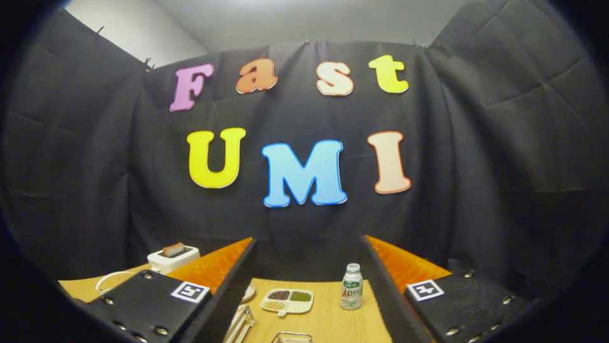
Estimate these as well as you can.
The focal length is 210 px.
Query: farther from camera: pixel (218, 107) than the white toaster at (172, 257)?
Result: Yes.
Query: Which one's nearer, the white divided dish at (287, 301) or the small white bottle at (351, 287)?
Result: small white bottle
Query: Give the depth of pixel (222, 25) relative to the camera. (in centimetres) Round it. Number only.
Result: 144
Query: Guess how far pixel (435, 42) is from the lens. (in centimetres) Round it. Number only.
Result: 74
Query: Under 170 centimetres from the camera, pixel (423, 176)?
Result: Yes.
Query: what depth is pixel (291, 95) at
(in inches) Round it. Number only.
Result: 34
